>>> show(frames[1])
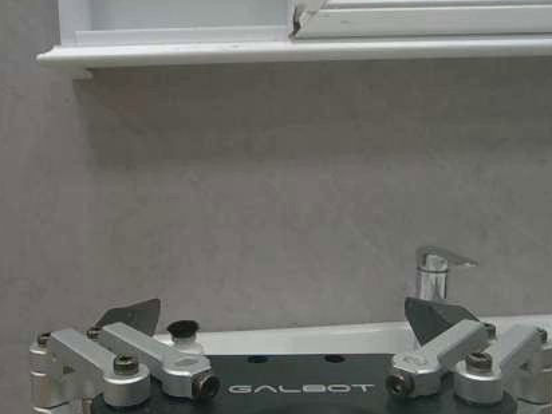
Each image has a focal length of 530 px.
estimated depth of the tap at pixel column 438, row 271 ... 0.664 meters.
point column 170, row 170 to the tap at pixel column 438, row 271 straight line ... 0.366 meters.
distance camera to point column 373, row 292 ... 0.742 meters.
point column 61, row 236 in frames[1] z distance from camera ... 0.692 meters.
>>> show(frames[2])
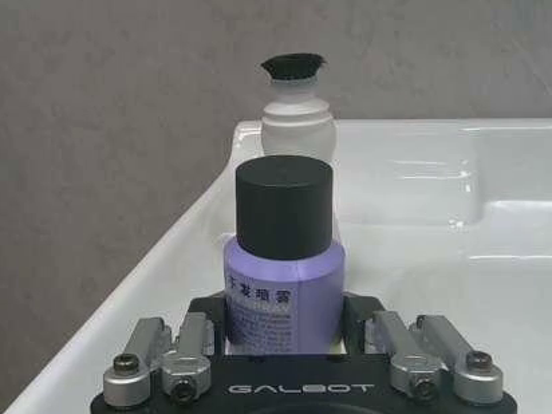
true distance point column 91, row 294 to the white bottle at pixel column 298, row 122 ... 0.436 meters.
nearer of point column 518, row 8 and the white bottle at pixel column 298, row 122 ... The white bottle at pixel column 298, row 122.
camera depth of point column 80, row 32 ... 0.512 meters.
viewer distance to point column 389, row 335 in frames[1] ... 0.725 meters.
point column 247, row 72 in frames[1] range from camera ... 0.695 meters.
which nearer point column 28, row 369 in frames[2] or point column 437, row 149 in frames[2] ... Point column 437, row 149 in frames[2].
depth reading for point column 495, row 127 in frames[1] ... 0.727 meters.
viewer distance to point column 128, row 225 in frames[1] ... 0.699 meters.
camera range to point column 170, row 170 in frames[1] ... 0.697 meters.
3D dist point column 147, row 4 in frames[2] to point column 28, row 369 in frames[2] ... 0.501 meters.
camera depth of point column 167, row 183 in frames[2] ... 0.562 meters.
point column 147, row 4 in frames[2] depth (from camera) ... 0.489 meters.
